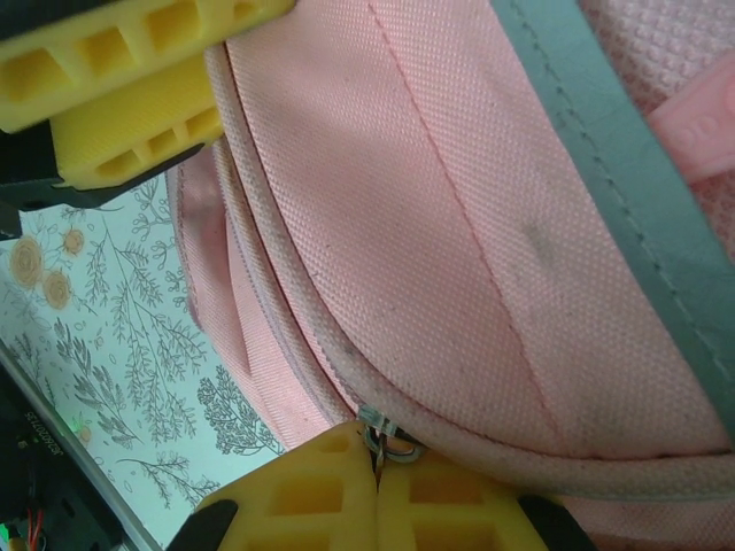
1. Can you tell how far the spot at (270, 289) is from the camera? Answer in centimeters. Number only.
8.6
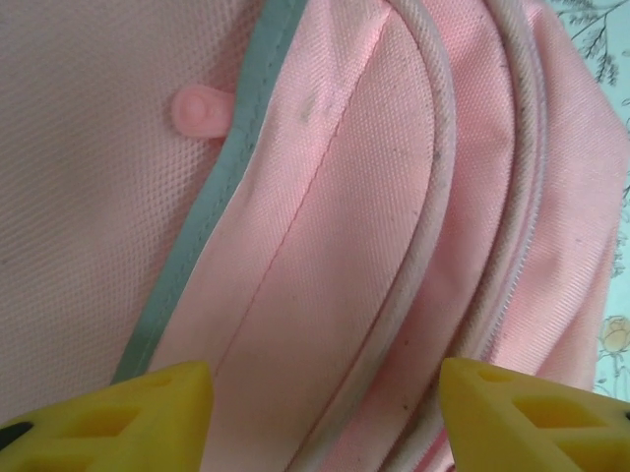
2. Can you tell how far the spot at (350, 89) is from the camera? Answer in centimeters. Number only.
8.8
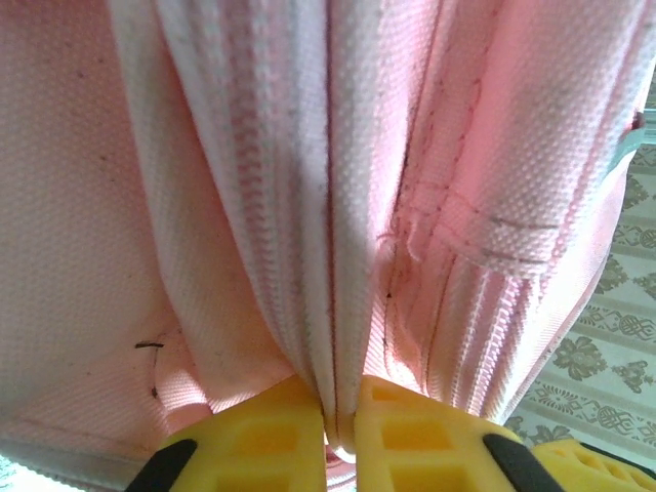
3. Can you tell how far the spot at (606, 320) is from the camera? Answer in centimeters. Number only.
61.1
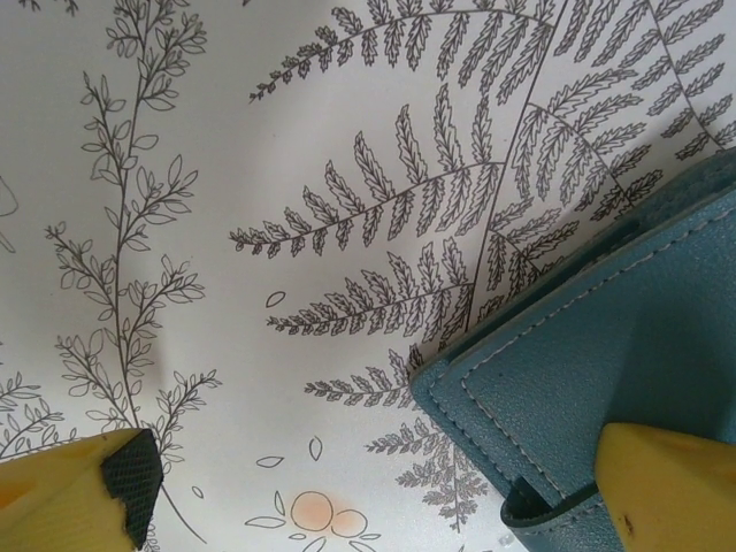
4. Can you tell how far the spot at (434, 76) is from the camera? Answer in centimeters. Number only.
8.1
